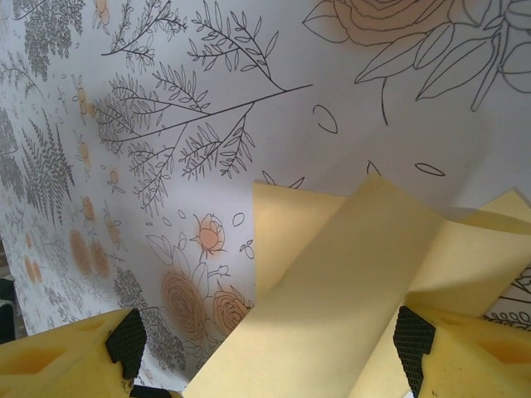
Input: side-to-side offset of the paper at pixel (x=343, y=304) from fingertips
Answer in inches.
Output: That's 0.9 inches right.
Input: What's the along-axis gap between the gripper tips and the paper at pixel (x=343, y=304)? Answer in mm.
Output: The paper at pixel (x=343, y=304): 9 millimeters.
